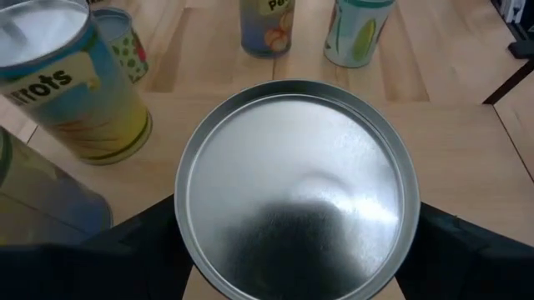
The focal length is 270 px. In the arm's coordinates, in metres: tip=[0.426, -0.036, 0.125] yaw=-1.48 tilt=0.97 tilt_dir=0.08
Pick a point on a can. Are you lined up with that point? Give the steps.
Can: pixel (65, 83)
Spot straight below the gripper: (293, 199)
Gap right in the image ≈ -0.121 m
Gap up in the image ≈ 0.067 m
Image right, in the arm's axes = (cos(yaw), sin(yaw)) = (cos(-1.48), sin(-1.48)) = (0.091, -0.996)
Image up, in the arm's axes = (-sin(yaw), cos(yaw)) = (0.996, 0.091)
Move = gap right * image right + gap up * image up = -0.121 * (0.091, -0.996) + 0.067 * (0.996, 0.091) = (0.056, 0.127) m
Target = tip + move = (0.426, -0.036) + (0.056, 0.127) = (0.482, 0.091) m
Length of the move = sqrt(0.056^2 + 0.127^2) = 0.139 m
Lined up (within 0.02 m)? 0.139 >= 0.02, so no
